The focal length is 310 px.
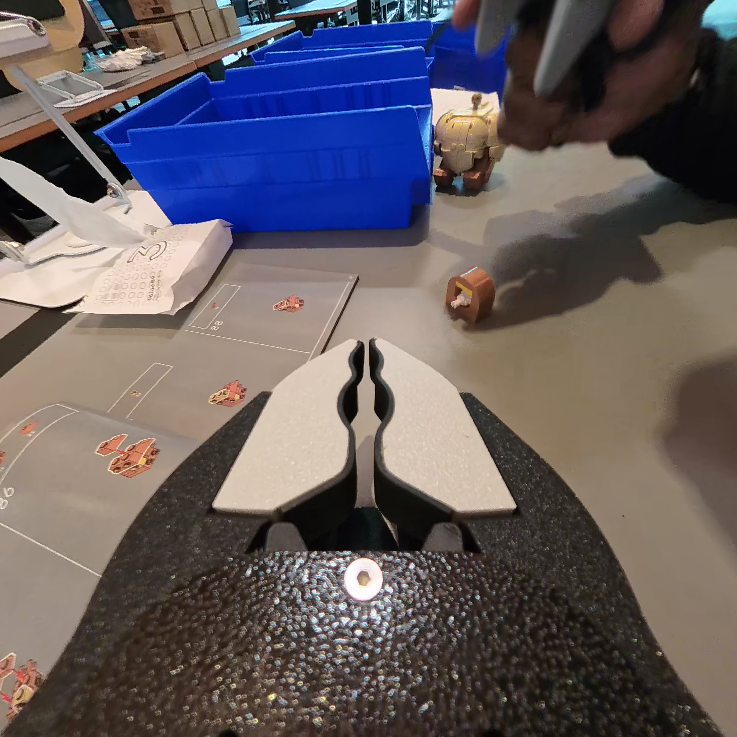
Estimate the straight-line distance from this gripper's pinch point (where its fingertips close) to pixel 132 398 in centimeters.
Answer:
18.1

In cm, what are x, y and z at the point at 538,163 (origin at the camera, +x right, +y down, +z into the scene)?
(20.5, -24.7, 37.3)

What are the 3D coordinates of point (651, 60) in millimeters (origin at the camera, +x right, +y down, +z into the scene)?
(161, -175, 175)

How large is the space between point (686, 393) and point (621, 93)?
18.8 cm

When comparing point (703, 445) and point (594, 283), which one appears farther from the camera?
point (594, 283)

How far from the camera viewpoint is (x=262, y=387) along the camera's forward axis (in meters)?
0.211

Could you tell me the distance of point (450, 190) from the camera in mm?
355

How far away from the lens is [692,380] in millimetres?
185

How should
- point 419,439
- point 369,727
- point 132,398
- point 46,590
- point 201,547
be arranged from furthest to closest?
point 132,398, point 46,590, point 419,439, point 201,547, point 369,727

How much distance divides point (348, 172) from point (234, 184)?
0.372ft

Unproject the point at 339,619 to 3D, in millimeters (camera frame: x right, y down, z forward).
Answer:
(-4, 36, 45)

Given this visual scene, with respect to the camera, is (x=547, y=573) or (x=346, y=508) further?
(x=346, y=508)

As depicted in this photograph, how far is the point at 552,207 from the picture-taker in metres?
0.314

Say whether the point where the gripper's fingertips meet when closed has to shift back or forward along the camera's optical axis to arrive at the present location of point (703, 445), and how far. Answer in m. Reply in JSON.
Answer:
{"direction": "forward", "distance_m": 0.020}

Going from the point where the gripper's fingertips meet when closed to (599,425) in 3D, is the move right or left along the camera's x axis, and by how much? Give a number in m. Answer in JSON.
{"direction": "right", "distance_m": 0.132}

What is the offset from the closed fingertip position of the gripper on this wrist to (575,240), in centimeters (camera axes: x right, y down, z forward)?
(18.7, -10.4, 13.5)

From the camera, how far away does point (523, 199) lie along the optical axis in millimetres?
328

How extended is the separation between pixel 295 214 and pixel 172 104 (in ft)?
0.653

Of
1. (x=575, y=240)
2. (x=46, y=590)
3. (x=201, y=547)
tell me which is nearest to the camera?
(x=201, y=547)

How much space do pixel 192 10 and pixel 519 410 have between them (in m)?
2.955

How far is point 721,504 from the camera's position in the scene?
14.7cm

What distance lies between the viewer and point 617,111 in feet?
0.673

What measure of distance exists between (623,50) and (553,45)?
0.057 metres

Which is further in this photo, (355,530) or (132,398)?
(132,398)

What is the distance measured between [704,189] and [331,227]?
34.7 centimetres

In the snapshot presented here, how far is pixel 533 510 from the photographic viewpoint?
0.063 m

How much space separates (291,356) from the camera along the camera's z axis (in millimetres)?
226
